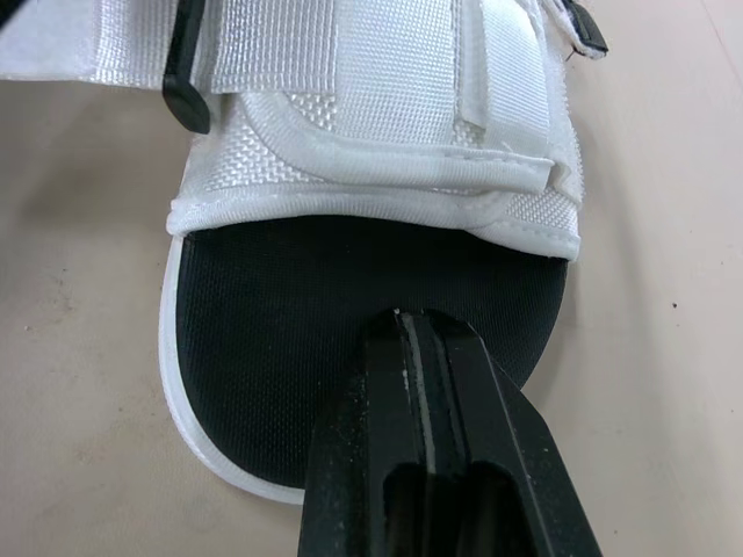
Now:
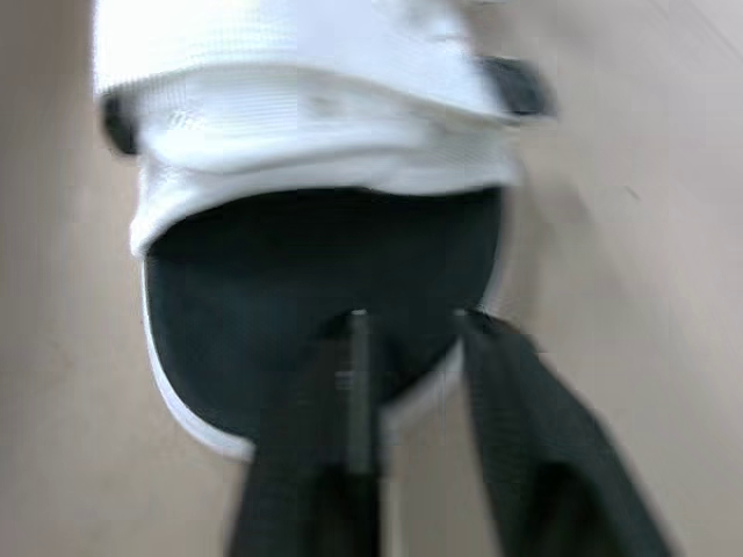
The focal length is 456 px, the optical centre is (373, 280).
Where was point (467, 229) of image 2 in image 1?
[534, 289]
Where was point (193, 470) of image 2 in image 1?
[171, 461]
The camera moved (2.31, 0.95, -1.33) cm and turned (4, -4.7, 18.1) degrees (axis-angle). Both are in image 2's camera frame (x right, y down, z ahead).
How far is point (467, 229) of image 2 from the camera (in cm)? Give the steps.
In image 1: (534, 289)
Lens distortion: small
Without the rotation = (534, 289) rotated by (-4, 4.7, -18.1) degrees = (576, 263)
Shift in x = 576 - 467 = 109 px
Pixels from centre = 576 - 373 = 203 px
Depth = (focal length × move right - pixels from centre × move ahead) / shift = (456 × 2.31 - 203 × (-1.33)) / 109 = (1053.36 - (-269.99)) / 109 = 1323.35 / 109 = 12.1 cm
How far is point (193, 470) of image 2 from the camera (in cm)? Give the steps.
In image 1: (171, 461)
Lens distortion: small
Without the rotation = (171, 461) rotated by (-4, 4.7, -18.1) degrees = (278, 542)
Shift in x = 278 - 193 = 85 px
Pixels from centre = 278 - 373 = -95 px
Depth = (focal length × move right - pixels from centre × move ahead) / shift = (456 × 2.31 - (-95) × (-1.33)) / 85 = (1053.36 - 126.35) / 85 = 927.01 / 85 = 10.9 cm
